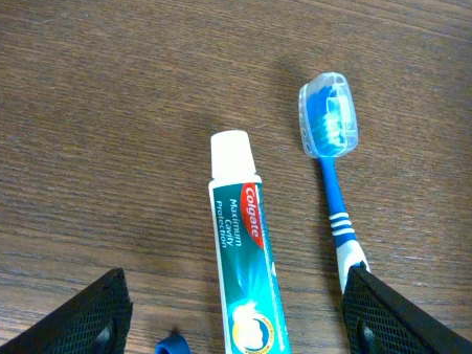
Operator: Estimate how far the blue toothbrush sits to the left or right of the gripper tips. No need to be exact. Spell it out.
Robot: right four centimetres
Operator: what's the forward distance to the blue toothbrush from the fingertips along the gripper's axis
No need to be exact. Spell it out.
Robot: seven centimetres
